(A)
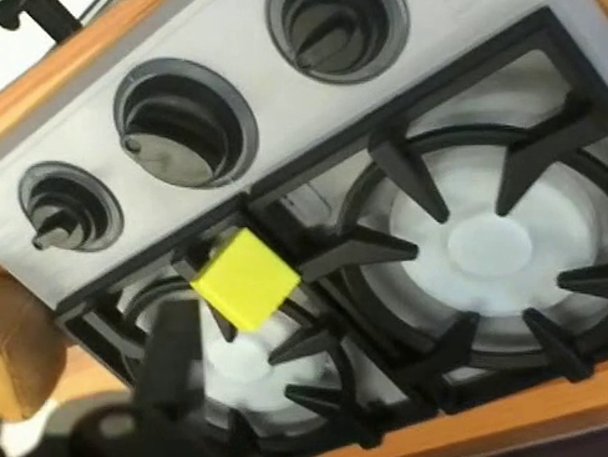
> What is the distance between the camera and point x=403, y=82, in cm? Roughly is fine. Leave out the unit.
32
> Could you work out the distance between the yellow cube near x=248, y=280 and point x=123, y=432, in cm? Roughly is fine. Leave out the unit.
24
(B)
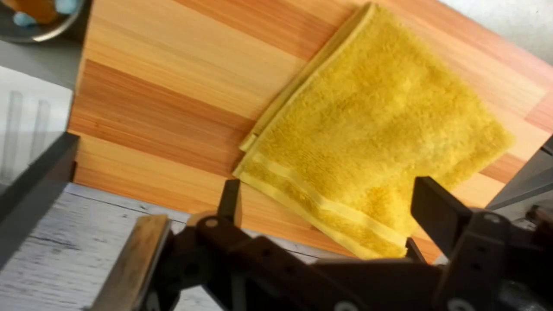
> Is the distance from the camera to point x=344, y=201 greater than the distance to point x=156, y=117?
yes
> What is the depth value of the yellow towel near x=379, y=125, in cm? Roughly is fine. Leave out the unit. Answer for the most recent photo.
26
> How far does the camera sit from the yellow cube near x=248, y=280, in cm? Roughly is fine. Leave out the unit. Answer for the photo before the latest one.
35
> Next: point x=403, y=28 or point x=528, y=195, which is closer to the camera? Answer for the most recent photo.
point x=403, y=28
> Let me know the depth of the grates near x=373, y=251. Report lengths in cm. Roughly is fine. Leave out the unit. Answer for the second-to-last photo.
34
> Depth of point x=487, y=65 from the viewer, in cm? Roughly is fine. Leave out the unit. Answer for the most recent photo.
25
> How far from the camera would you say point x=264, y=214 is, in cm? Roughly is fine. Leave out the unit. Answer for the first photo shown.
36
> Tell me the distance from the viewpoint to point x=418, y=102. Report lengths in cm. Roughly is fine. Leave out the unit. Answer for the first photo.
31
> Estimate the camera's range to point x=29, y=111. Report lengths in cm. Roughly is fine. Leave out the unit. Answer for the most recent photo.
23
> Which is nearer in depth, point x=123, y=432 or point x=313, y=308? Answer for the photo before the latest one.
point x=123, y=432
